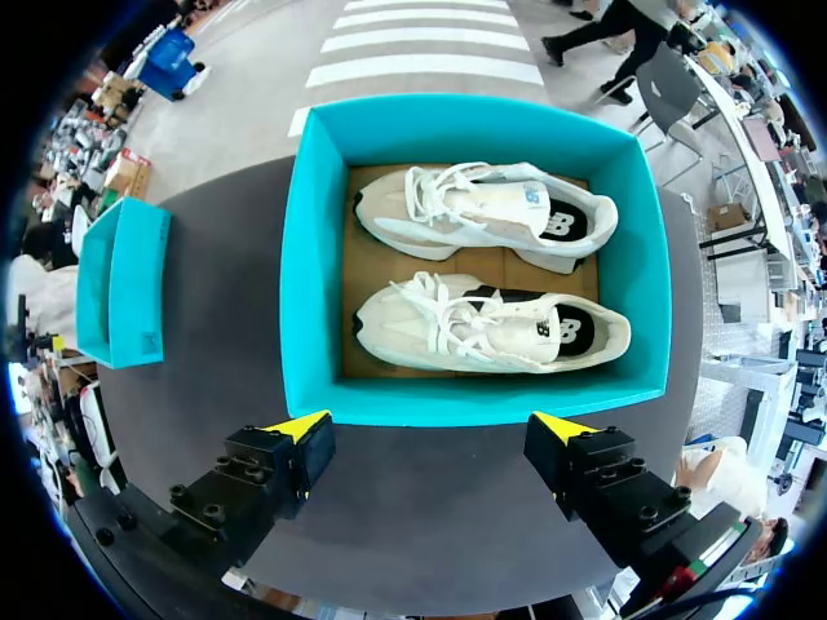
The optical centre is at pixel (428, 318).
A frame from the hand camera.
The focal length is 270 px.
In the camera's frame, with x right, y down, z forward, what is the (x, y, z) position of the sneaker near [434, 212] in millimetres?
[3, -96, 235]
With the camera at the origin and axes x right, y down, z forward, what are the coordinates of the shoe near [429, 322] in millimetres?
[-2, 4, 249]
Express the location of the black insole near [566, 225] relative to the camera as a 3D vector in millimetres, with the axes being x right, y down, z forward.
[162, -111, 286]
